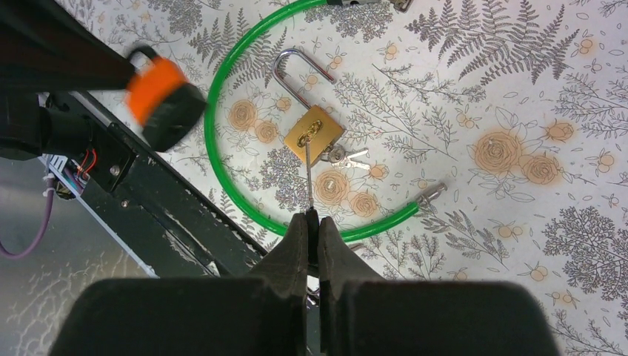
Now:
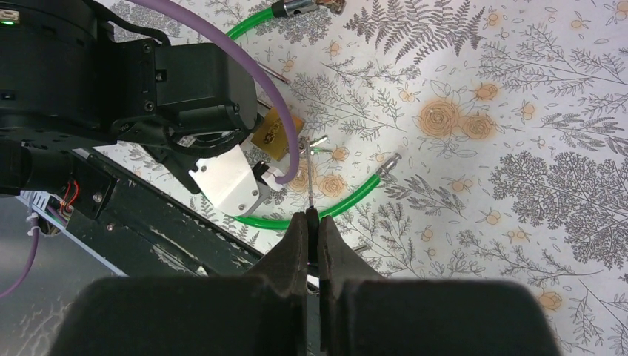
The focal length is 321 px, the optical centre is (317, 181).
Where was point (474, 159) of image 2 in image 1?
[529, 206]
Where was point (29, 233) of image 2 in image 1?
[45, 194]
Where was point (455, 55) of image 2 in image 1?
[531, 83]
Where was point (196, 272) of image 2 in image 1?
[207, 267]
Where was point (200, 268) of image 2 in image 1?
[211, 263]
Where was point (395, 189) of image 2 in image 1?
[434, 221]
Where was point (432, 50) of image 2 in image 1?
[504, 72]
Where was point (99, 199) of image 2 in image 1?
[116, 172]
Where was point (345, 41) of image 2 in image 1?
[405, 44]
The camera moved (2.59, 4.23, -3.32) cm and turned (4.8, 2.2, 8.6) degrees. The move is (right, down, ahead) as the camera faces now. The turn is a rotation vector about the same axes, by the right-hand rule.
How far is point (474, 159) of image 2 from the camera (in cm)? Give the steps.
Same point in image 1: (529, 206)
Lens distortion: small
Without the rotation = (529, 206) rotated by (-4.8, -2.2, -8.6) degrees = (516, 202)
Disparity in y = 202 - 159 = 43 px
Pixels from centre = 202 - 181 = 21 px
Depth = (focal length * move down - pixels from centre * move ahead) / disparity = (321 * 4.23 - 21 * (-3.32)) / 43 = (1357.83 - (-69.72)) / 43 = 1427.55 / 43 = 33.2 cm
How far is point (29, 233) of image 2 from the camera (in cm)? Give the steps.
Same point in image 1: (45, 194)
Lens distortion: small
Without the rotation = (45, 194) rotated by (-4.8, -2.2, -8.6) degrees = (27, 265)
Disparity in y = 265 - 233 = 32 px
Pixels from centre = 265 - 181 = 84 px
Depth = (focal length * move down - pixels from centre * move ahead) / disparity = (321 * 4.23 - 84 * (-3.32)) / 32 = (1357.83 - (-278.88)) / 32 = 1636.71 / 32 = 51.1 cm
